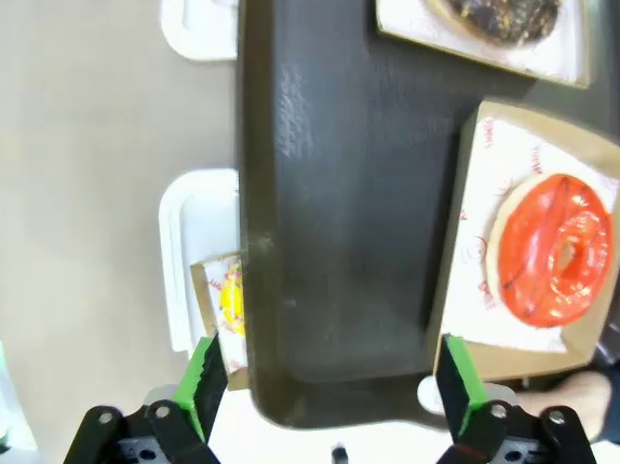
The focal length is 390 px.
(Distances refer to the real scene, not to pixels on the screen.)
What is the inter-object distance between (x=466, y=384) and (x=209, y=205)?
31.5 cm

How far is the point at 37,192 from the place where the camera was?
358 mm

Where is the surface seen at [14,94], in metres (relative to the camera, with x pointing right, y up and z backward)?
(-0.337, 0.157, -0.334)

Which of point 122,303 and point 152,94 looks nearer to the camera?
point 152,94

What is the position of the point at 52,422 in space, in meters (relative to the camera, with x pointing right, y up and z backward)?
(-0.351, -0.255, -0.402)

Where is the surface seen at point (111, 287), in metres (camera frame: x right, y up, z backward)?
(-0.217, -0.060, -0.388)

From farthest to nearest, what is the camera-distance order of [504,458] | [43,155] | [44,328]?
1. [44,328]
2. [43,155]
3. [504,458]

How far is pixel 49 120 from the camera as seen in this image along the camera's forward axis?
0.347m

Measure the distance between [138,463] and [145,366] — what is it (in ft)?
1.186

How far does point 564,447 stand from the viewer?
0.228 feet

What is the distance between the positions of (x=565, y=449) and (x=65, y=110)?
0.465 meters

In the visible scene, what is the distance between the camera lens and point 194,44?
0.335 metres

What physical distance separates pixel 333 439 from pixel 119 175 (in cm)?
40.0

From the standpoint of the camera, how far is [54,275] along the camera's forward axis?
1.233 ft

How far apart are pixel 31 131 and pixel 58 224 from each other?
111 millimetres

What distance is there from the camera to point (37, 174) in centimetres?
35.5

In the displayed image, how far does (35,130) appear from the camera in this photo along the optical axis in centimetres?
34.6

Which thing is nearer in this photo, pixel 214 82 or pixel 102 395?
pixel 214 82

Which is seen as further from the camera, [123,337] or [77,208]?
[123,337]

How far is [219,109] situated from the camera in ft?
1.228

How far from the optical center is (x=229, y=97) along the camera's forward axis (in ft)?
1.225

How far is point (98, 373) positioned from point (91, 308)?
86mm

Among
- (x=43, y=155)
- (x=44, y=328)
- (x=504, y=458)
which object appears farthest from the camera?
(x=44, y=328)
